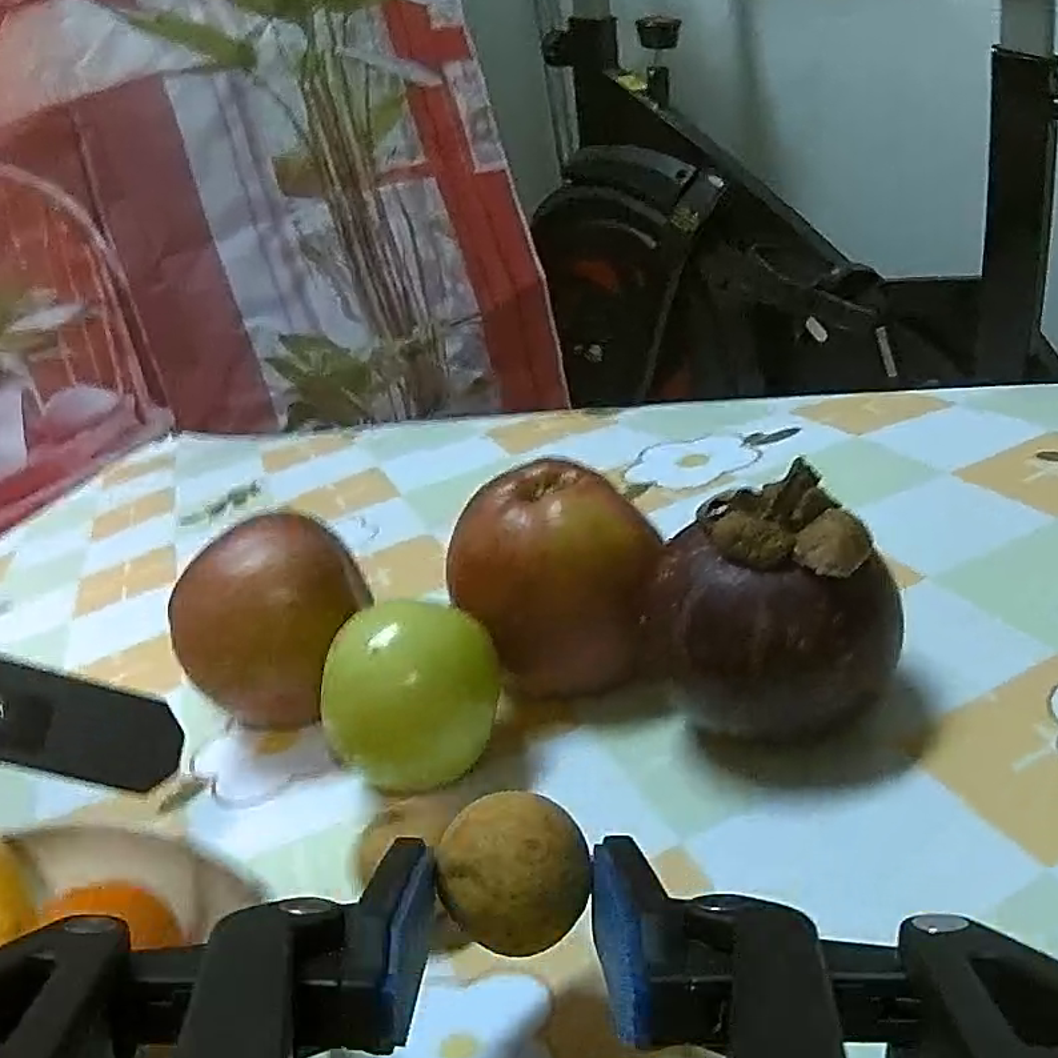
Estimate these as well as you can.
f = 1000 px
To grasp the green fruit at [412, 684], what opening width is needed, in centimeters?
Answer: 4.2 centimeters
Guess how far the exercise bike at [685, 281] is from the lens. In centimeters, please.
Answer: 110.6 centimeters
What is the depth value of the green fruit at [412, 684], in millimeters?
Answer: 226 millimeters
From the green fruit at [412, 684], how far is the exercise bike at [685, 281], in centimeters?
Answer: 100.1 centimeters
